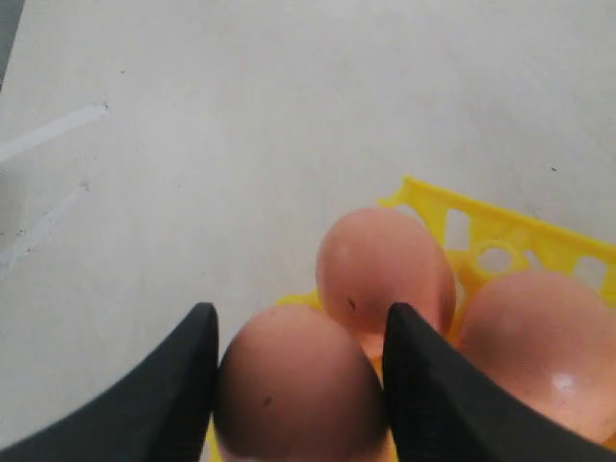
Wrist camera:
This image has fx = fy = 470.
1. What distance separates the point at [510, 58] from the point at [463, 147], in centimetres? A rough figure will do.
Just about 7 centimetres.
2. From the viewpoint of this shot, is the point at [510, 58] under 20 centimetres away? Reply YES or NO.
NO
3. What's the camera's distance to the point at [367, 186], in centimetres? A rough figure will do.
Close to 24 centimetres.
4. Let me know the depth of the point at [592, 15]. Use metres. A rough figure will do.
0.27 metres, roughly.
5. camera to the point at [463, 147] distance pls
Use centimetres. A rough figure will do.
Looks like 24 centimetres.
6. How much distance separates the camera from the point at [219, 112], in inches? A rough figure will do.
It's about 12 inches away.
